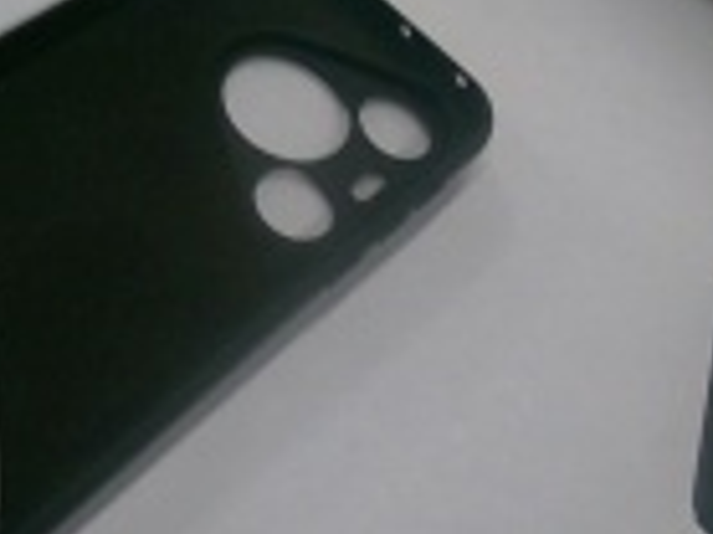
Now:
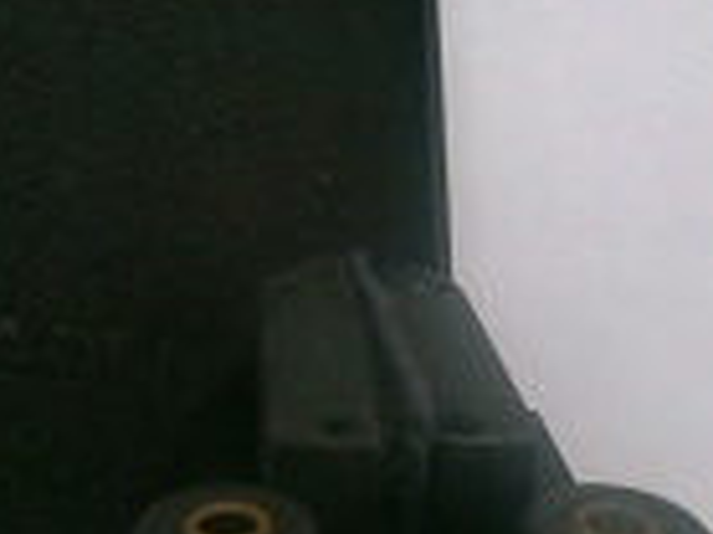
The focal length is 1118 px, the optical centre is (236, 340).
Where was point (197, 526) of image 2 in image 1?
on the gripper
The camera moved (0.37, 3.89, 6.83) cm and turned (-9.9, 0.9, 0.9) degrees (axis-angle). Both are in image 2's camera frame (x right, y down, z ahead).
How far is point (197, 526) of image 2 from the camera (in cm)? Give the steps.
Same point in image 1: it moves with the camera, so can't triangulate
Depth by eye: about 7.2 cm
